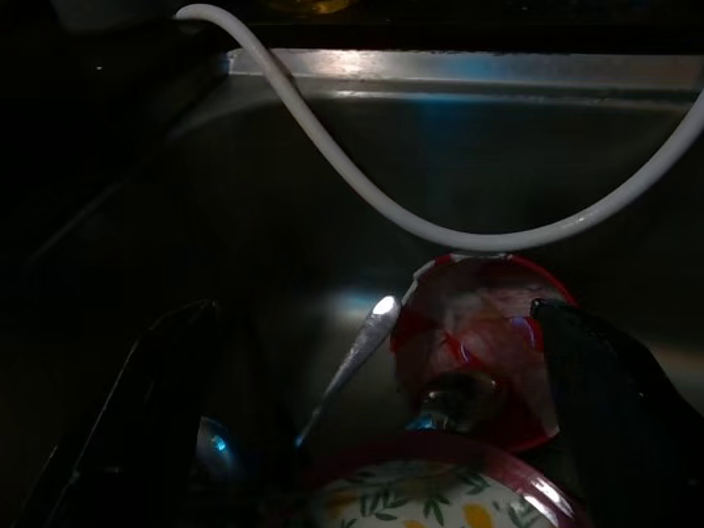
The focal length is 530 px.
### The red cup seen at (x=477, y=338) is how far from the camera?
around 38.4 cm

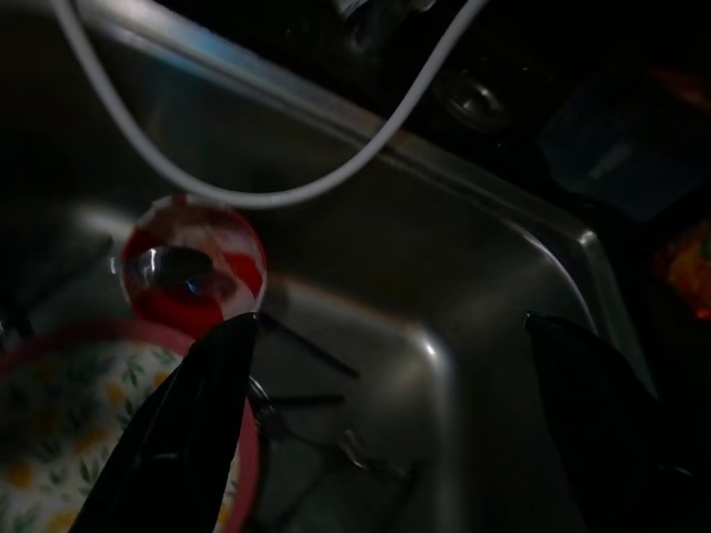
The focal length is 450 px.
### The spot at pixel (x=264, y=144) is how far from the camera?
around 36.5 cm

